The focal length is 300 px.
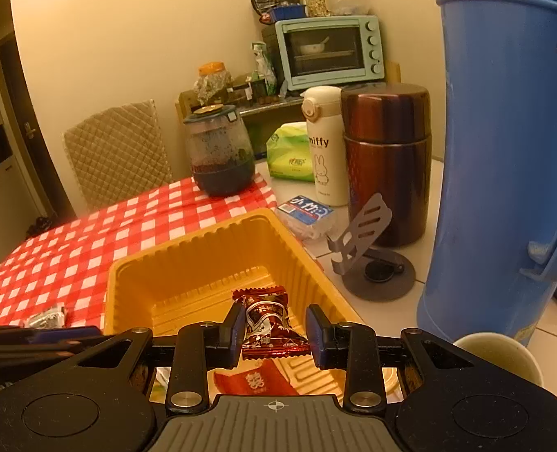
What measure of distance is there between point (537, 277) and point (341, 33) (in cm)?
121.5

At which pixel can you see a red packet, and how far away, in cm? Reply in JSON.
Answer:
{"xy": [254, 382], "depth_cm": 21.5}

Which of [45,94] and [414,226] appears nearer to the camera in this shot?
[414,226]

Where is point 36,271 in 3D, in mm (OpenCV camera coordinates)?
(-484, 87, 466)

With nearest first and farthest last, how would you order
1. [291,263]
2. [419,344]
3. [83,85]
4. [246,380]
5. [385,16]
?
[419,344] < [246,380] < [291,263] < [385,16] < [83,85]

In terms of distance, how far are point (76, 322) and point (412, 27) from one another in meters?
1.282

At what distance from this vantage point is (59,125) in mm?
1126

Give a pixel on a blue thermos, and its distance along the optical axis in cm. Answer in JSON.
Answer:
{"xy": [509, 152], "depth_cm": 12.6}

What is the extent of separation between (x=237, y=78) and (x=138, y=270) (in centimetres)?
112.8

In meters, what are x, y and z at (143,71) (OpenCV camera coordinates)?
(-0.602, -0.699, 1.145)

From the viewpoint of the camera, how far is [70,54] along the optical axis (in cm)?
99.2

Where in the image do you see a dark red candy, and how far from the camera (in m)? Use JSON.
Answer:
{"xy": [266, 325], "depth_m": 0.131}

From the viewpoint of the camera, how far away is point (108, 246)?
1.612ft

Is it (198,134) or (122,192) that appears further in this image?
(122,192)

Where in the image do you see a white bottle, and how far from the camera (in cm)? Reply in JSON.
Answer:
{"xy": [323, 148], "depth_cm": 42.5}

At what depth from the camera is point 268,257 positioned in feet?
1.198

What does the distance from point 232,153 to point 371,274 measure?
32.5 cm

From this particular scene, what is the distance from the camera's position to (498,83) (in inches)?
4.49

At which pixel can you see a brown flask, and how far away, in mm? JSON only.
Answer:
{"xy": [387, 160], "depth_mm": 316}

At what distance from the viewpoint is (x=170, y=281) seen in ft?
1.148

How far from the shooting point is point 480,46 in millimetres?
114

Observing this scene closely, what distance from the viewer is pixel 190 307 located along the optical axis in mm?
339
